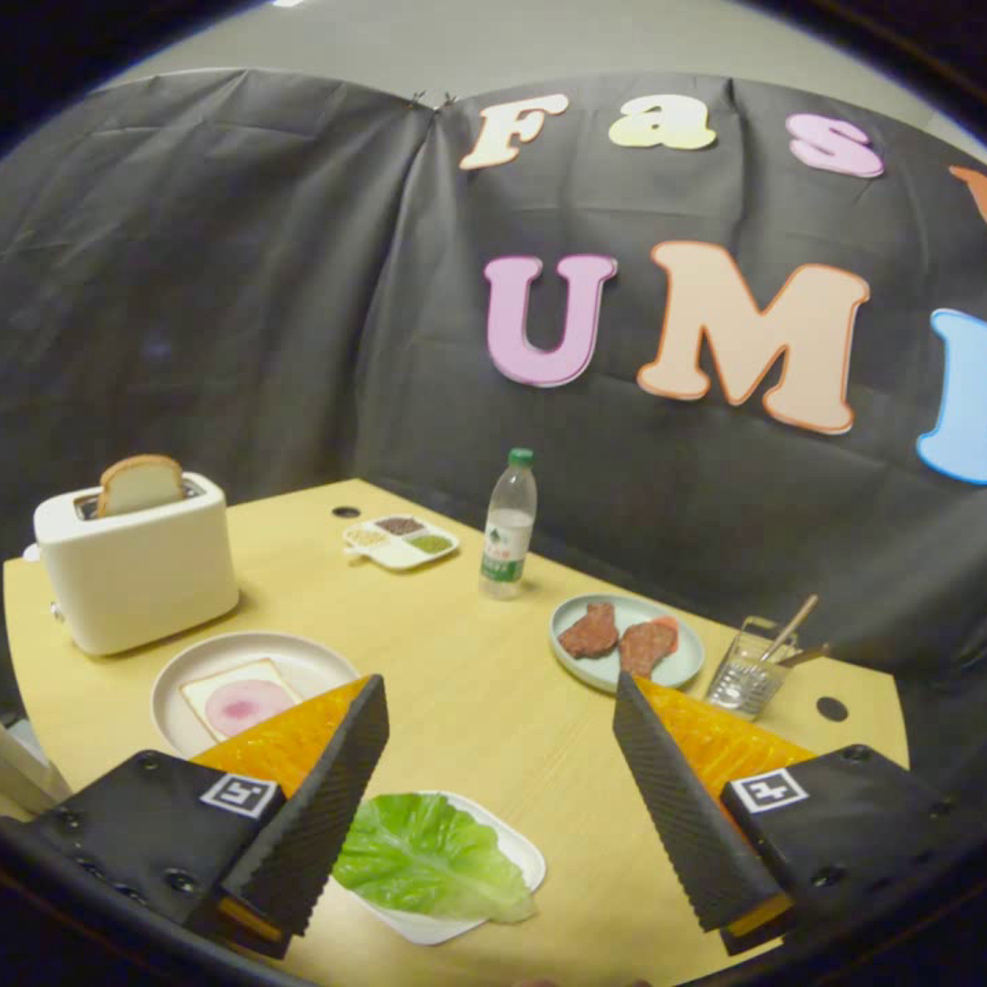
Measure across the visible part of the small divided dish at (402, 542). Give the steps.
Physical size ≈ 18.4 cm
Edges: (346, 542), (458, 542)
Size in the image = 458 − 346 = 112 px
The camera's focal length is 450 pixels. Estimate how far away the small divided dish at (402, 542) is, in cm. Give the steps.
Depth = focal length × physical size ÷ size in the image = 450 × 18.4 ÷ 112 = 73.9 cm
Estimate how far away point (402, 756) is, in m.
0.339
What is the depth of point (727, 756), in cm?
8.3
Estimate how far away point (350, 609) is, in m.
0.542
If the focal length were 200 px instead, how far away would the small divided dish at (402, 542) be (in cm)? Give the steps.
Depth = focal length × physical size ÷ size in the image = 200 × 18.4 ÷ 112 = 32.9 cm
